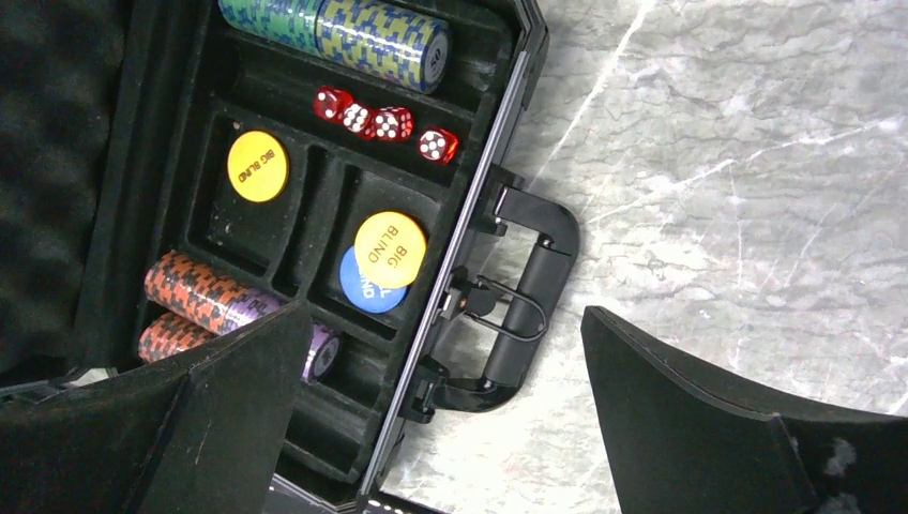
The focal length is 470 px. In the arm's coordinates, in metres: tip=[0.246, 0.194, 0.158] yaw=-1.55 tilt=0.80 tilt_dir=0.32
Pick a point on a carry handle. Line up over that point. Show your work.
Carry handle: at (530, 311)
Going straight down, the gripper lands at: (523, 260)
Error right in the image ≈ 0.007 m
Error up in the image ≈ -0.027 m
Image right, in the arm's axes = (cos(yaw), sin(yaw)) = (cos(-1.55), sin(-1.55)) = (0.021, -1.000)
Image up, in the arm's axes = (-sin(yaw), cos(yaw)) = (1.000, 0.021)
Move = error right * image right + error up * image up = 0.007 * (0.021, -1.000) + (-0.027) * (1.000, 0.021) = (-0.027, -0.008) m
New position = tip + move = (0.246, 0.194) + (-0.027, -0.008) = (0.219, 0.186) m
Length of the move = sqrt((-0.027)^2 + (-0.008)^2) = 0.028 m
Lined up already (within 0.02 m)? 0.028 >= 0.02, so no
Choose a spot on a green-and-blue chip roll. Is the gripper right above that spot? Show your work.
Green-and-blue chip roll: at (342, 27)
Going straight down, the gripper lands at: (523, 260)
Error right in the image ≈ -0.092 m
Error up in the image ≈ 0.131 m
Image right, in the arm's axes = (cos(yaw), sin(yaw)) = (cos(-1.55), sin(-1.55)) = (0.021, -1.000)
Image up, in the arm's axes = (-sin(yaw), cos(yaw)) = (1.000, 0.021)
Move = error right * image right + error up * image up = -0.092 * (0.021, -1.000) + 0.131 * (1.000, 0.021) = (0.129, 0.095) m
New position = tip + move = (0.246, 0.194) + (0.129, 0.095) = (0.375, 0.289) m
Length of the move = sqrt(0.129^2 + 0.095^2) = 0.160 m
Lined up (within 0.02 m)? 0.160 >= 0.02, so no
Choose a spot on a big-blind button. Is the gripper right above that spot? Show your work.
Big-blind button: at (389, 250)
Going straight down, the gripper lands at: (523, 260)
Error right in the image ≈ -0.082 m
Error up in the image ≈ 0.006 m
Image right, in the arm's axes = (cos(yaw), sin(yaw)) = (cos(-1.55), sin(-1.55)) = (0.021, -1.000)
Image up, in the arm's axes = (-sin(yaw), cos(yaw)) = (1.000, 0.021)
Move = error right * image right + error up * image up = -0.082 * (0.021, -1.000) + 0.006 * (1.000, 0.021) = (0.004, 0.082) m
New position = tip + move = (0.246, 0.194) + (0.004, 0.082) = (0.250, 0.276) m
Length of the move = sqrt(0.004^2 + 0.082^2) = 0.082 m
Lined up (within 0.02 m)? 0.082 >= 0.02, so no
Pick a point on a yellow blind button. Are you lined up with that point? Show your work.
Yellow blind button: at (258, 166)
Going straight down, the gripper lands at: (523, 260)
Error right in the image ≈ -0.180 m
Error up in the image ≈ 0.061 m
Image right, in the arm's axes = (cos(yaw), sin(yaw)) = (cos(-1.55), sin(-1.55)) = (0.021, -1.000)
Image up, in the arm's axes = (-sin(yaw), cos(yaw)) = (1.000, 0.021)
Move = error right * image right + error up * image up = -0.180 * (0.021, -1.000) + 0.061 * (1.000, 0.021) = (0.057, 0.181) m
New position = tip + move = (0.246, 0.194) + (0.057, 0.181) = (0.303, 0.375) m
Length of the move = sqrt(0.057^2 + 0.181^2) = 0.190 m
Lined up (within 0.02 m)? 0.190 >= 0.02, so no
